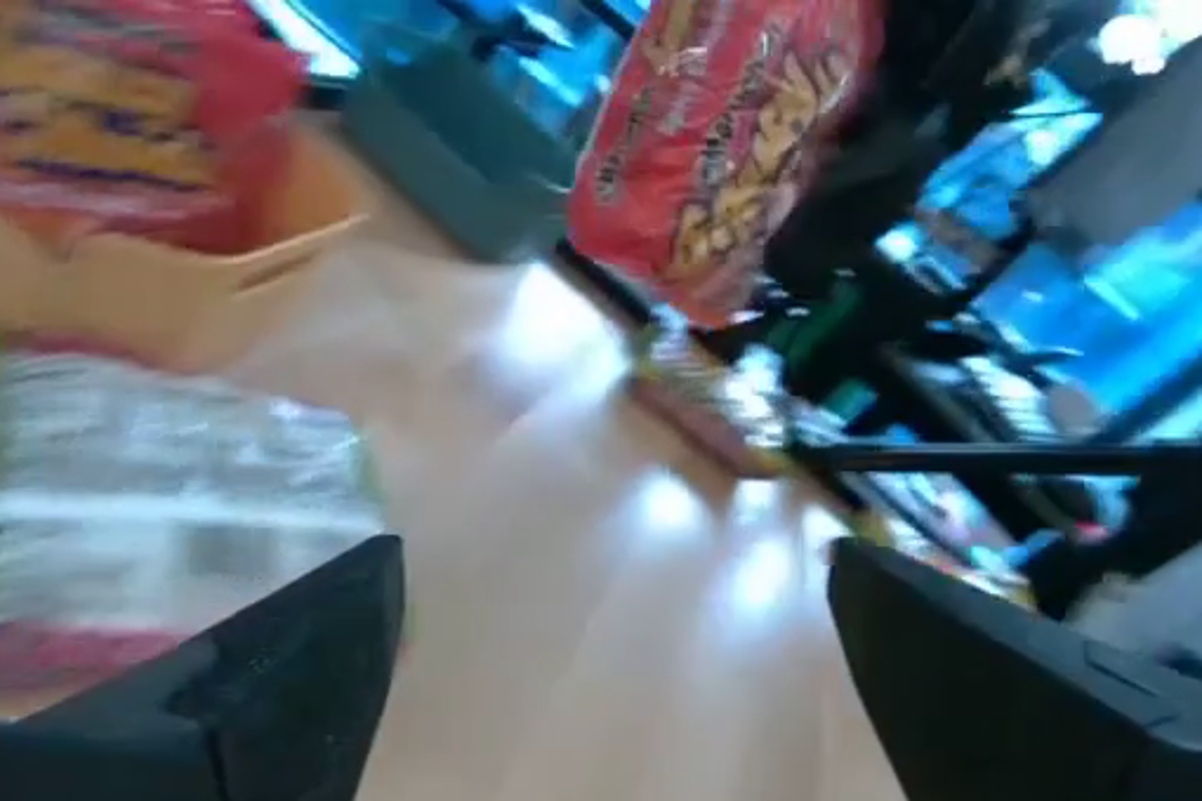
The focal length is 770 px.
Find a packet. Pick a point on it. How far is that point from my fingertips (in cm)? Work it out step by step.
Where the fingertips would meet: at (615, 565), depth ≈ 11.0 cm
Packet: at (743, 71), depth ≈ 25.3 cm
Ahead = object depth - fingertip depth = 25.3 - 11.0 = 14.3 cm
Right of the fingertips ≈ 5.6 cm
Down from the fingertips ≈ -13.9 cm
Total distance = √(ahead² + right² + down²) = √(14.3² + 5.6² + (-13.9)²) = 20.7 cm
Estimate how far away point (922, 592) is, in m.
0.09
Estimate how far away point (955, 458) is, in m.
0.64
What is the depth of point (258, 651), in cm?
7.0
